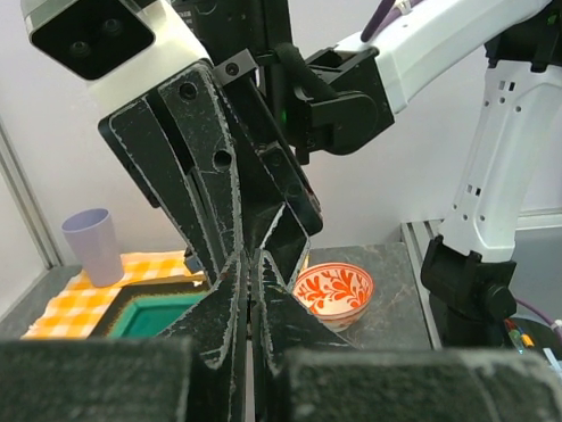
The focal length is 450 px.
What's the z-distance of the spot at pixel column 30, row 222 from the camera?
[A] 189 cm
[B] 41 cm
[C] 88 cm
C
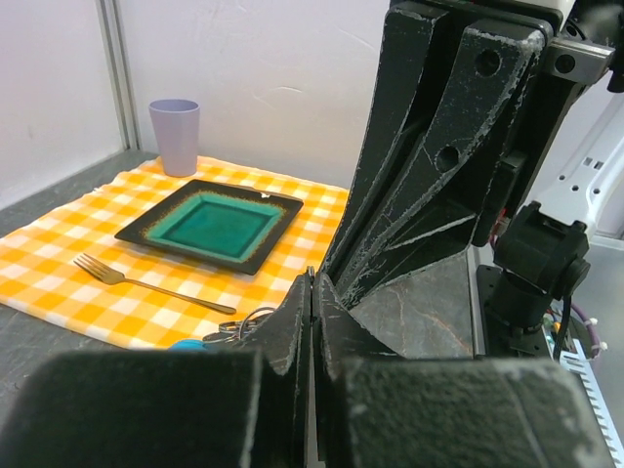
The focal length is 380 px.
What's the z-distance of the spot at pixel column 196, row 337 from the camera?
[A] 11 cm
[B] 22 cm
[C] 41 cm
C
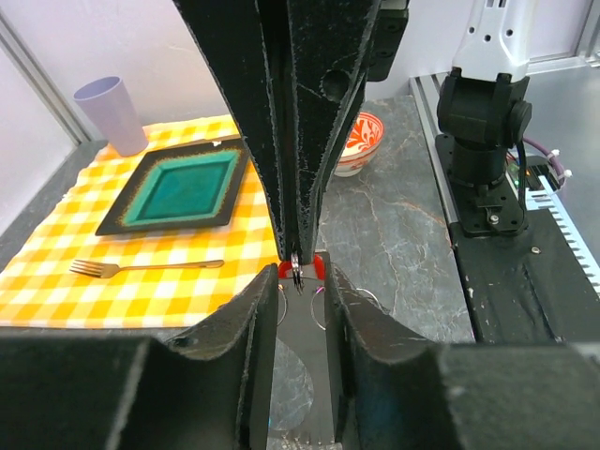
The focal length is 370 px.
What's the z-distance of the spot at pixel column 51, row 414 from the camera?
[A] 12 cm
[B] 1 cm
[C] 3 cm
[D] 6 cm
C
